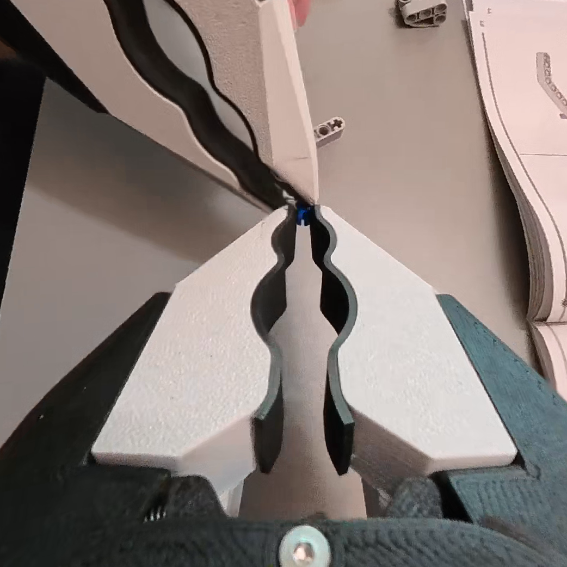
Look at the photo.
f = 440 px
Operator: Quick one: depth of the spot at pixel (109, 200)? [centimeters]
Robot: 19.7 centimeters.
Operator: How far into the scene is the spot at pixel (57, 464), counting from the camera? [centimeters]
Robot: 6.6 centimeters.
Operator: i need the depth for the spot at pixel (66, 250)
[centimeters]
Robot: 19.1 centimeters.
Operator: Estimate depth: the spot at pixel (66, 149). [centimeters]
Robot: 20.1 centimeters.
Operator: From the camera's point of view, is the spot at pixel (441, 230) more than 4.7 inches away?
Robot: Yes.
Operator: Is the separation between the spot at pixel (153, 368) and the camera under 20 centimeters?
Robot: Yes.
